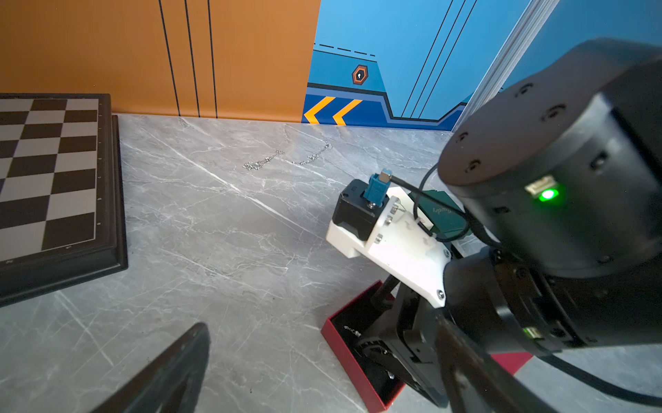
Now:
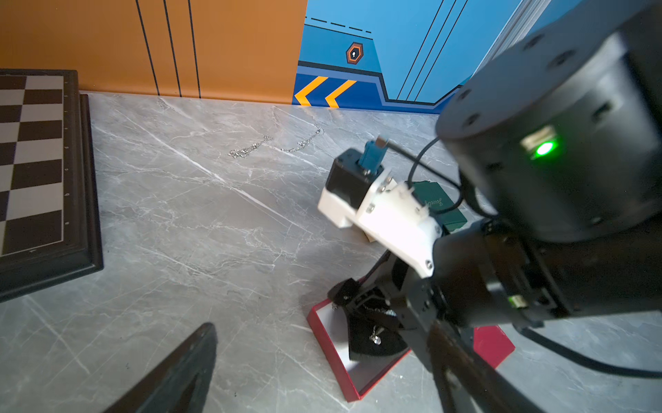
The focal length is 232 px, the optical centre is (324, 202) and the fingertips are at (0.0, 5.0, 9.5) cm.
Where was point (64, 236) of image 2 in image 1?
[96, 235]
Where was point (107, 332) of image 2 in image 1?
[130, 327]
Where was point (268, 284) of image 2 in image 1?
[281, 286]
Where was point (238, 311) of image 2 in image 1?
[253, 311]
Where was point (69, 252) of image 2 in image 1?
[100, 249]
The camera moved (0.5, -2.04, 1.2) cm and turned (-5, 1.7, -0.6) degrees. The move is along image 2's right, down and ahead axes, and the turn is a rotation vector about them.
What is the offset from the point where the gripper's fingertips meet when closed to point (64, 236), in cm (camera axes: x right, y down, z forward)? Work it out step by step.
Same point in image 1: (96, 235)
Lens distortion: small
With the camera's turn undone = (96, 235) rotated by (5, -1.7, 0.6) degrees = (84, 213)
Disparity in y = 213 − 236 = -23 px
Pixels from centre = 213 − 202 = 11 px
Depth = (focal length × move down − pixels from centre × move ahead) / disparity = (232 × (-2.04) − 11 × 1.2) / (-23) = (-473.28 − 13.2) / (-23) = -486.48 / (-23) = 21.2 cm
Right of the camera ≈ -23.7 cm
Down from the camera ≈ 2.9 cm
Offset = (right, down, depth) − fingertips = (-23.7, 2.9, 21.2) − (0.0, 5.0, 9.5) = (-23.7, -2.1, 11.7) cm
Between the fingers? no
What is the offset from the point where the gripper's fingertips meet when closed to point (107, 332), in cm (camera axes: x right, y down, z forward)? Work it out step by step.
Same point in image 1: (130, 327)
Lens distortion: small
With the camera's turn undone = (130, 327) rotated by (5, -1.7, 0.6) degrees = (125, 303)
Disparity in y = 303 − 332 = -29 px
Pixels from centre = 303 − 202 = 101 px
Depth = (focal length × move down − pixels from centre × move ahead) / disparity = (232 × (-2.04) − 101 × 1.2) / (-29) = (-473.28 − 121.2) / (-29) = -594.48 / (-29) = 20.5 cm
Right of the camera ≈ -19.1 cm
Down from the camera ≈ 10.8 cm
Offset = (right, down, depth) − fingertips = (-19.1, 10.8, 20.5) − (0.0, 5.0, 9.5) = (-19.1, 5.8, 11.0) cm
Between the fingers? no
